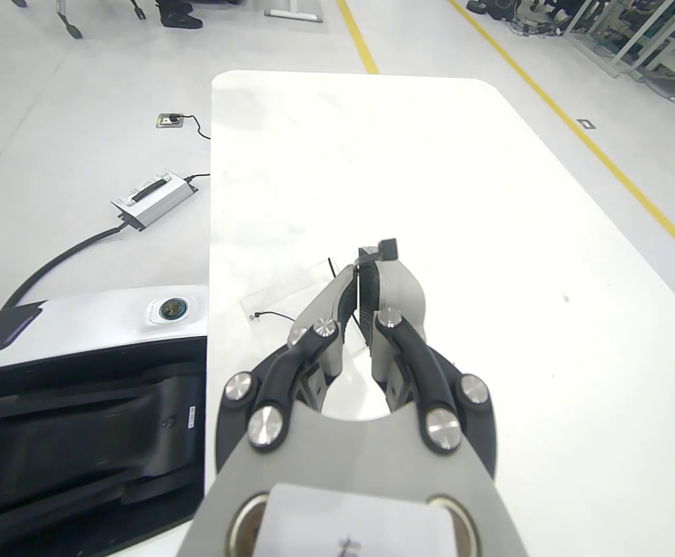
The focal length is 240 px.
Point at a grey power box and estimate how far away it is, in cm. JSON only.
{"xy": [165, 190], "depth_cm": 99.1}
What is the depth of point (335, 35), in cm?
205.5
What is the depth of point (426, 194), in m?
0.352
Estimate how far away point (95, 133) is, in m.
1.182
